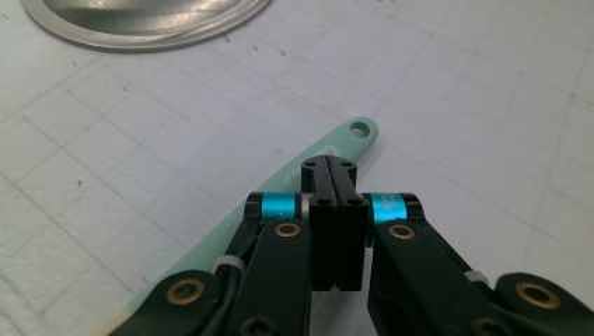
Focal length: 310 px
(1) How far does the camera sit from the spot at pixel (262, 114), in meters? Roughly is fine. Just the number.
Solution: 0.13
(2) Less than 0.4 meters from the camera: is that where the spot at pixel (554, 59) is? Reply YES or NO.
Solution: YES
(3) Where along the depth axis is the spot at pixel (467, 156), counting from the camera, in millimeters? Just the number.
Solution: 125
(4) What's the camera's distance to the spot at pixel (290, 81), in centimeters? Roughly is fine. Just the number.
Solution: 14
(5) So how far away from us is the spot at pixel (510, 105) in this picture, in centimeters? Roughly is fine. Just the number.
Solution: 14
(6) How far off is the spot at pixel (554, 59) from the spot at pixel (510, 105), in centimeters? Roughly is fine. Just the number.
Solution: 5
